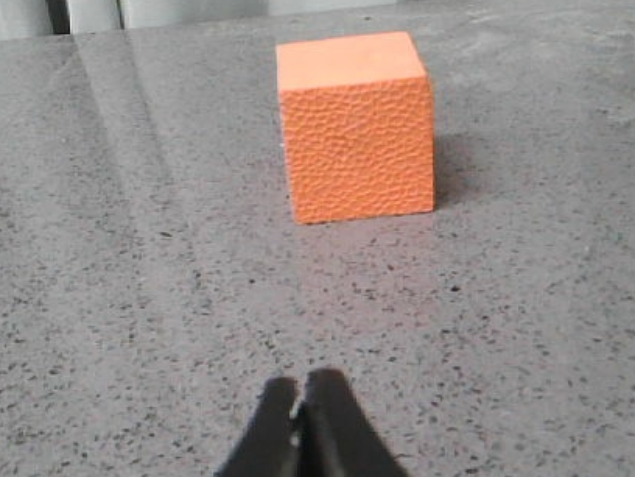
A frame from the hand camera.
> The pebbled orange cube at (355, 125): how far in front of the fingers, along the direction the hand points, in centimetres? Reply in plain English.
For the fingertips to be even with the pebbled orange cube at (355, 125), the arm must advance 19.5 centimetres.
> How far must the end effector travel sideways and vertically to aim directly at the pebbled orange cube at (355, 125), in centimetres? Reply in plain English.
You point straight at the pebbled orange cube at (355, 125) after moving 1.7 centimetres to the right and 0.1 centimetres up.
